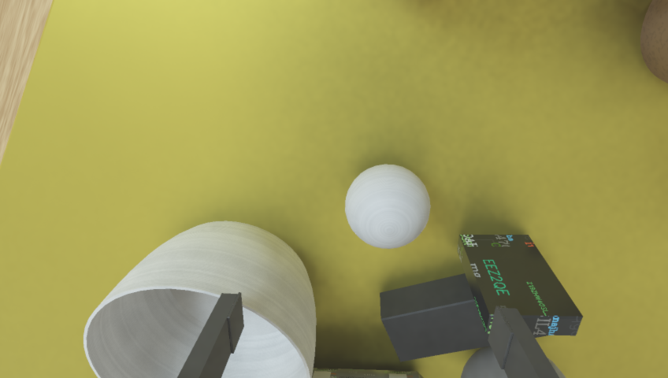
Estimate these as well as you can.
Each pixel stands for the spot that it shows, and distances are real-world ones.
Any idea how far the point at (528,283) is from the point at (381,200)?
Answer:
~84 millimeters
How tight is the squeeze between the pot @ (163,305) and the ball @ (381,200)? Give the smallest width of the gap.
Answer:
~44 millimeters
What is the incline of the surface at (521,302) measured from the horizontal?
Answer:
~90 degrees
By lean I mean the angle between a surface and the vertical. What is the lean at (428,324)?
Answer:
~90 degrees
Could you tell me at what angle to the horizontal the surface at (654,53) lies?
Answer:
~83 degrees
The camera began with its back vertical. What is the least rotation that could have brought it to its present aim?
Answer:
~61 degrees
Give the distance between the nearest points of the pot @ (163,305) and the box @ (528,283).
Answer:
~86 millimeters
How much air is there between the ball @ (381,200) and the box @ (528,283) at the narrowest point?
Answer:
~33 millimeters
